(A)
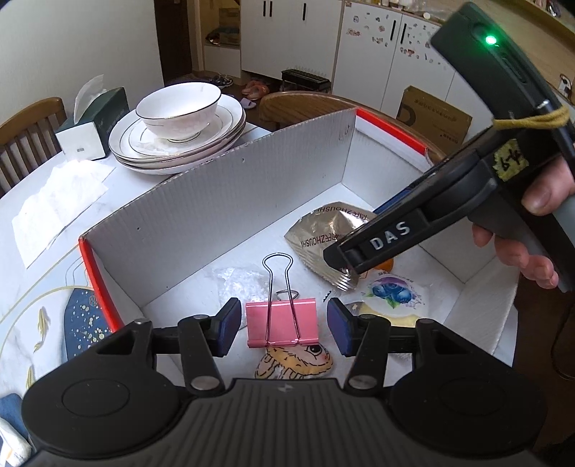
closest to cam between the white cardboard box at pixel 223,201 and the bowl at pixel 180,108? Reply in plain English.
The white cardboard box.
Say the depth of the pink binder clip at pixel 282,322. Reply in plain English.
It's 7.1 inches away.
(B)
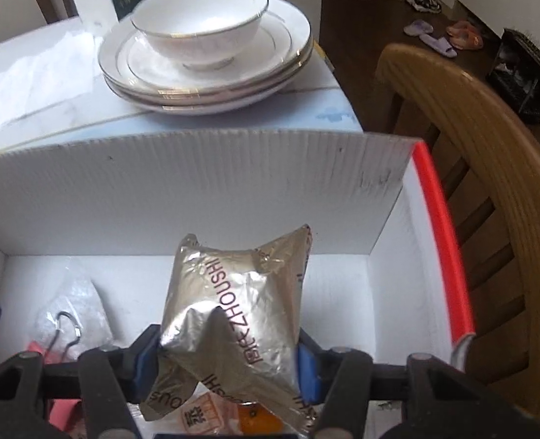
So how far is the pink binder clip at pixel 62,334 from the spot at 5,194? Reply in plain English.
Just about 3.6 inches.
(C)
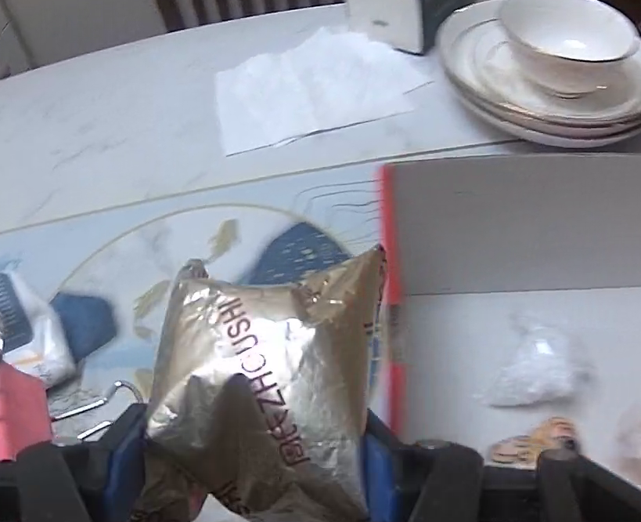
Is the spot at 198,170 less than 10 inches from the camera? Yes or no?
No.
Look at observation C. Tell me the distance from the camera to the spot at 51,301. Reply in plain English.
I'd estimate 15.4 inches.
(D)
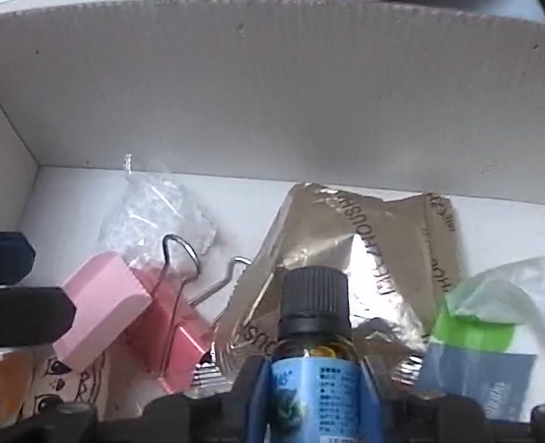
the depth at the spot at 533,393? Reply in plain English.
5.7 inches.
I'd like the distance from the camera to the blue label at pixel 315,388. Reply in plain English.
4.7 inches.
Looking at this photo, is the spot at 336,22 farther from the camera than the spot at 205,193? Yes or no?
No.
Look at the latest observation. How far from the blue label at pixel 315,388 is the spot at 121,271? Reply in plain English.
I get 4.6 inches.
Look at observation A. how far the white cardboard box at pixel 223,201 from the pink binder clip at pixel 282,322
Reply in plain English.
That's roughly 4.1 inches.
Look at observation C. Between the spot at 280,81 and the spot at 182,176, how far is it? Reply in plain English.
Close to 5.5 inches.
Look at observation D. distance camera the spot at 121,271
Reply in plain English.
It's 8.5 inches away.
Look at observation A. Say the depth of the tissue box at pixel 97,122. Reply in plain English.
I'd estimate 12.3 inches.
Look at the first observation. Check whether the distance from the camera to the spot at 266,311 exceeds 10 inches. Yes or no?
No.
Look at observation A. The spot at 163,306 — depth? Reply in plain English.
Looks like 8.6 inches.
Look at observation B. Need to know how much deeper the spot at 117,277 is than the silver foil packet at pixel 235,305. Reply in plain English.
About 4.1 inches.
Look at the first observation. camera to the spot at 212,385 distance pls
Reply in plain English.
I'd estimate 2.3 inches.
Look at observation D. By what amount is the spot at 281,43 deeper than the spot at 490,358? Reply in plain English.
1.5 inches farther.
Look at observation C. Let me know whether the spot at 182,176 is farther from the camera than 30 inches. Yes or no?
No.
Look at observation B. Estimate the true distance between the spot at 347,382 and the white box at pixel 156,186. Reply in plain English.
Around 5.5 inches.
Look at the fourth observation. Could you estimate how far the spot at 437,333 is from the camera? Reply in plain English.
About 6.9 inches.
